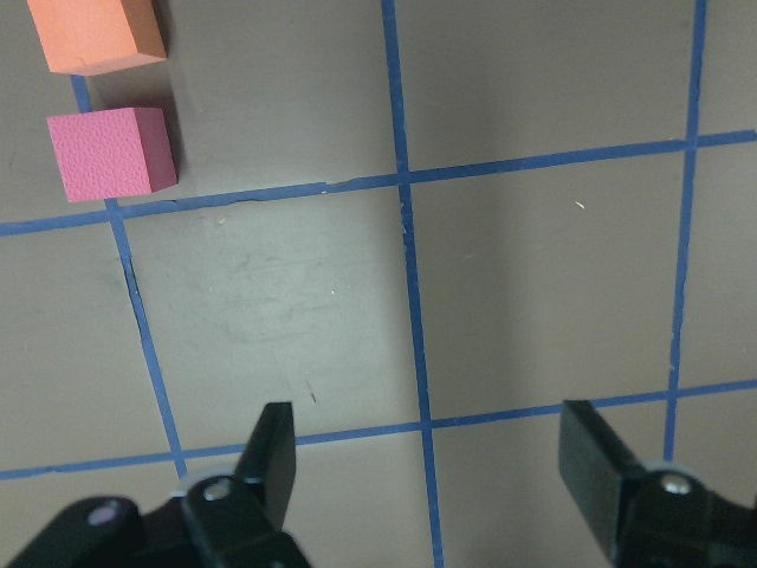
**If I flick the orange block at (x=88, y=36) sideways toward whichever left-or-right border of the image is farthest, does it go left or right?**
right

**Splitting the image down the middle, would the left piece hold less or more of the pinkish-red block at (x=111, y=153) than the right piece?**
more

